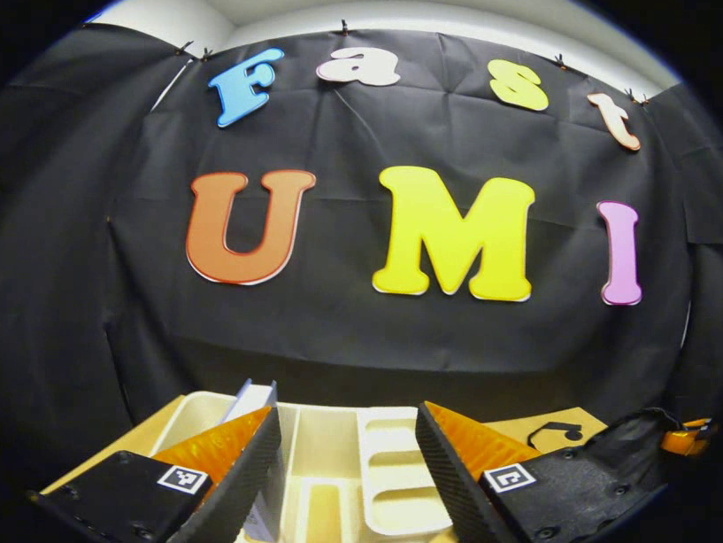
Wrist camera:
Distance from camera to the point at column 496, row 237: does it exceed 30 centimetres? Yes.
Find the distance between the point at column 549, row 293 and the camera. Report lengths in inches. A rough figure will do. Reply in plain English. The distance between the lens and the point at column 549, row 293 is 20 inches.
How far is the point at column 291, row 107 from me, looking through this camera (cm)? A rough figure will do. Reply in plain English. The depth of the point at column 291, row 107 is 55 centimetres.
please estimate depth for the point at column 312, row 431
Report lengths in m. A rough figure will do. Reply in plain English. The point at column 312, row 431 has a depth from the camera of 0.31 metres.
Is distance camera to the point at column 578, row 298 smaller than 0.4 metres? No.
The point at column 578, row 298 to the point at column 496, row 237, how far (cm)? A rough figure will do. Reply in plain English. The actual distance between the point at column 578, row 298 and the point at column 496, row 237 is close to 25 centimetres.
